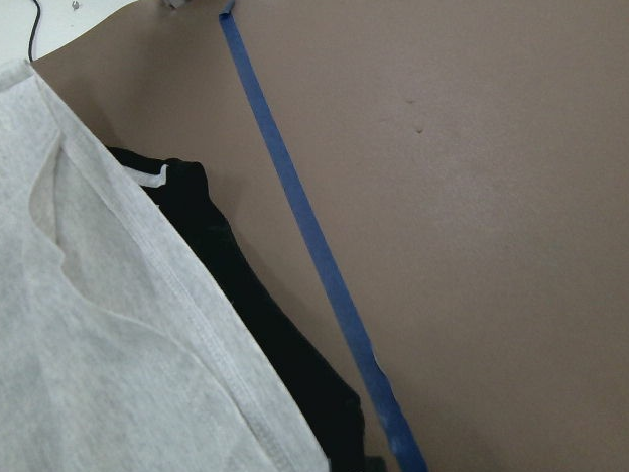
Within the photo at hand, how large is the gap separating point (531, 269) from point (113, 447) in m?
0.20

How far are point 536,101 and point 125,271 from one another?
227 millimetres

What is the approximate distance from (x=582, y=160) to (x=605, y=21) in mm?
88

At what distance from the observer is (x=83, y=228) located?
260 mm

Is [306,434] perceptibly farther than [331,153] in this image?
No

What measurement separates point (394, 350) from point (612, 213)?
0.11 m

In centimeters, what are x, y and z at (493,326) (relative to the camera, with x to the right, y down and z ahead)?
(7.4, 3.7, 19.3)

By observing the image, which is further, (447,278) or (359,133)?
(359,133)

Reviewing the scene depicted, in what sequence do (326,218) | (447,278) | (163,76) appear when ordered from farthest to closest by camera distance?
(163,76)
(326,218)
(447,278)

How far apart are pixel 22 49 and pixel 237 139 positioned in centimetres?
45.6

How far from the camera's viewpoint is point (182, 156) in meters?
0.28

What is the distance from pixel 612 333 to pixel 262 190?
172 millimetres

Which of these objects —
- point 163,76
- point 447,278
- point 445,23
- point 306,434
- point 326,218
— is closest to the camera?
point 306,434

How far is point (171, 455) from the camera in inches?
7.66

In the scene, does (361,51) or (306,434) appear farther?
(361,51)

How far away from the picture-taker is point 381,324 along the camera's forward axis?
20.5 centimetres

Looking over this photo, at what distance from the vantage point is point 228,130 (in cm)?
27.6

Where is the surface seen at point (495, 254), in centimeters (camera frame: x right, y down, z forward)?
(8.0, 0.8, 20.5)

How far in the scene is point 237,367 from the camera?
0.20m

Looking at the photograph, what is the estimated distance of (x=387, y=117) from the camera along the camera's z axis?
0.25 m

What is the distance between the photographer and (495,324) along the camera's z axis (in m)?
0.19

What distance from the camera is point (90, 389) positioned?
214mm

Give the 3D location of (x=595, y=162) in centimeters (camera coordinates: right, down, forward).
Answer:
(12.8, -3.3, 21.1)
